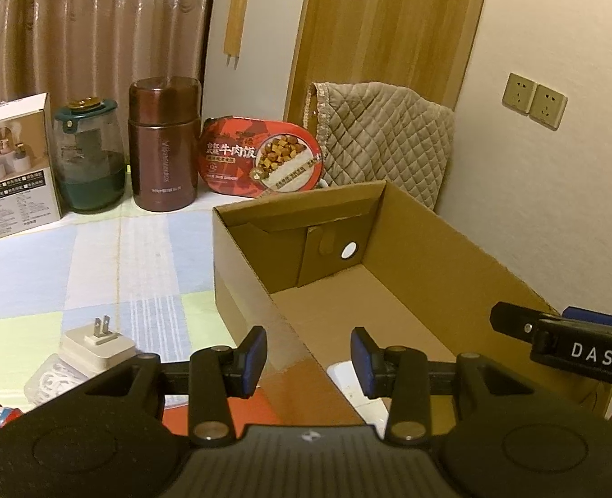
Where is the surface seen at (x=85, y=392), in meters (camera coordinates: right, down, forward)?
(-0.056, 0.036, 0.066)

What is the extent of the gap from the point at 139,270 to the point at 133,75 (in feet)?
3.38

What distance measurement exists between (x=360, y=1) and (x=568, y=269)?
737 millimetres

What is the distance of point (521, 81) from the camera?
61.4cm

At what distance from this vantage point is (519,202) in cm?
70.4

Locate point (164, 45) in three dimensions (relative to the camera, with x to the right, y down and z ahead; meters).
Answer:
(-0.555, -0.793, 1.059)

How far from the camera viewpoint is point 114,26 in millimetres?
884

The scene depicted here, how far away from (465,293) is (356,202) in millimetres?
155

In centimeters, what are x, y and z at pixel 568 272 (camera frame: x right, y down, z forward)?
(61.2, 5.4, 60.8)

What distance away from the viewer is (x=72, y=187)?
0.41 metres

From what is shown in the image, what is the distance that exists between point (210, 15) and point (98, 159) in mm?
972

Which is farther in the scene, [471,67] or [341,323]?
[471,67]

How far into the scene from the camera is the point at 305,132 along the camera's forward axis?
0.52 metres

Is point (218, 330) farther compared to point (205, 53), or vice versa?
point (205, 53)

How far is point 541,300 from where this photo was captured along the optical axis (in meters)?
0.25

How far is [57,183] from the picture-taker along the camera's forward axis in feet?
1.32

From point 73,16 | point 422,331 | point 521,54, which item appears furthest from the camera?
point 73,16

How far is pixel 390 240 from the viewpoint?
1.319ft

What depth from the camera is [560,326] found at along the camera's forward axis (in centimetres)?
11.2

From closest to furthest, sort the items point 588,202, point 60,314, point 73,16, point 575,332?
point 575,332 → point 60,314 → point 588,202 → point 73,16

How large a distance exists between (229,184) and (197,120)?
125mm

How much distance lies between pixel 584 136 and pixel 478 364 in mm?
757

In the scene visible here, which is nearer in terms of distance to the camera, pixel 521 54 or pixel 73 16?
pixel 521 54
